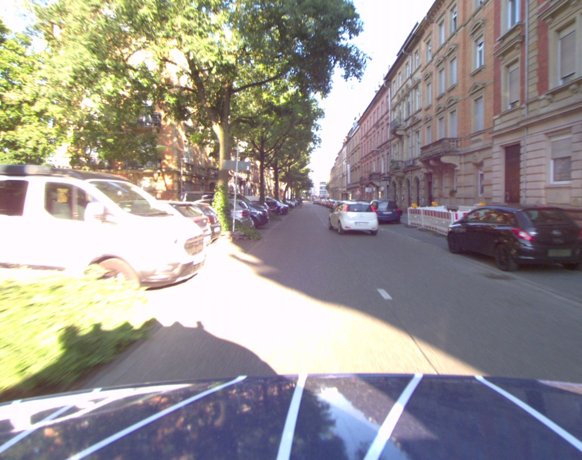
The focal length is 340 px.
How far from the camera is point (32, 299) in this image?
3.68 m

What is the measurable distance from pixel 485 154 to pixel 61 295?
19.3 meters

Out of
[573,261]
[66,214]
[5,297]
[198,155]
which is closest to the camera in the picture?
[5,297]

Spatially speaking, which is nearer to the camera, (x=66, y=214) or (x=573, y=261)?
(x=66, y=214)

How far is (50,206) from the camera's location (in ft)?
16.9

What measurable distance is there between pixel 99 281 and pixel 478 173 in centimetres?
1978

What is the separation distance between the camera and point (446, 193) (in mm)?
22487

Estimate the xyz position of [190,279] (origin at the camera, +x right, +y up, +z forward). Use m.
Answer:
(-1.69, -0.81, 5.95)

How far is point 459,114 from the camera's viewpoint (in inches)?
788

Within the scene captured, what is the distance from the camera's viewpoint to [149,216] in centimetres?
617

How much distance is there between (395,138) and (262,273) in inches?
1168

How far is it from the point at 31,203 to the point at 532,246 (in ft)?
29.6

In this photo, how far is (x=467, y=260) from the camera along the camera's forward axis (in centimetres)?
954

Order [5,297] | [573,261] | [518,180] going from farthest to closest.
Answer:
[518,180], [573,261], [5,297]

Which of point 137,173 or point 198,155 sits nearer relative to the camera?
point 137,173

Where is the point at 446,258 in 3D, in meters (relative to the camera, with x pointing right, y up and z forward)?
(4.62, -0.82, 10.05)

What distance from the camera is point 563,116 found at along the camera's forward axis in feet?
38.3

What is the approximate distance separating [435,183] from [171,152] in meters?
20.4

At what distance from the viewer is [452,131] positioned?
845 inches

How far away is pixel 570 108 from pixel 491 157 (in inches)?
226

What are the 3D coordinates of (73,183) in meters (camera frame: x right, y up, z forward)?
(-3.33, 0.74, 5.36)

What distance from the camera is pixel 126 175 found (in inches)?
1039

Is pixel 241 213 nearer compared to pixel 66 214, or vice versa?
pixel 66 214
